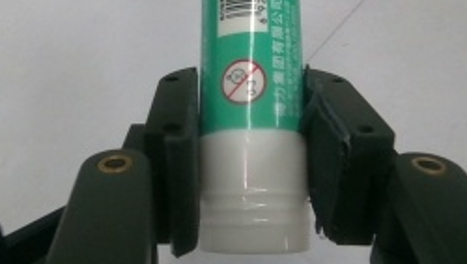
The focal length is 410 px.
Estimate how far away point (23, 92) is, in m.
0.177
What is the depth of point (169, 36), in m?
0.192
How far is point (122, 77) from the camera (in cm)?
18.3
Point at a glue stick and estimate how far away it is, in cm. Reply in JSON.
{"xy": [253, 178], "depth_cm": 7.7}
